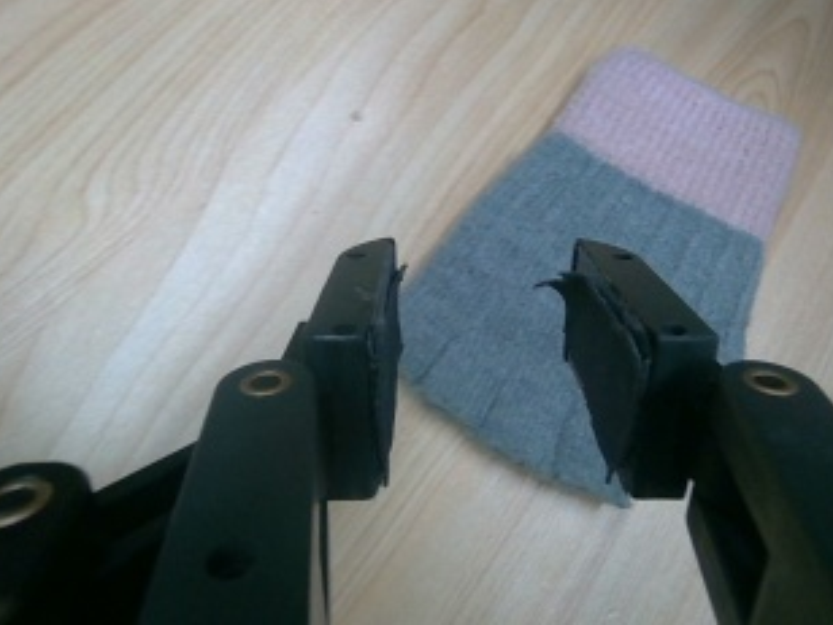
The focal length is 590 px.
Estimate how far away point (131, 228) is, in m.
0.189
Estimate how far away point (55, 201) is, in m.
0.189
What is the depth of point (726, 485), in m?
0.074
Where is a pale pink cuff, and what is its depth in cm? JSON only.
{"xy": [696, 144], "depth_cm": 20.7}
